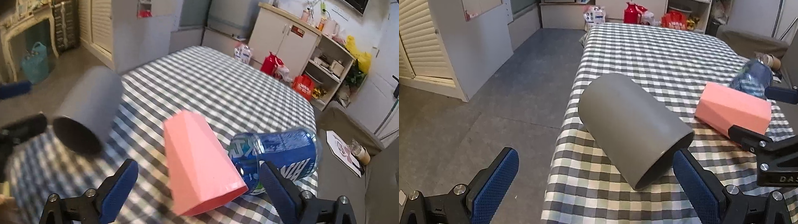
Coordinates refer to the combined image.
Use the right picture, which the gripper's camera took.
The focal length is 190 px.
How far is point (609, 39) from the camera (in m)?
0.408
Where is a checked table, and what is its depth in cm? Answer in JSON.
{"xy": [651, 52], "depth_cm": 36.8}
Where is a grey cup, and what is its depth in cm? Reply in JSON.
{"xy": [633, 128], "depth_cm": 13.9}
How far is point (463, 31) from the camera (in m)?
0.854
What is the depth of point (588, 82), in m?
0.286
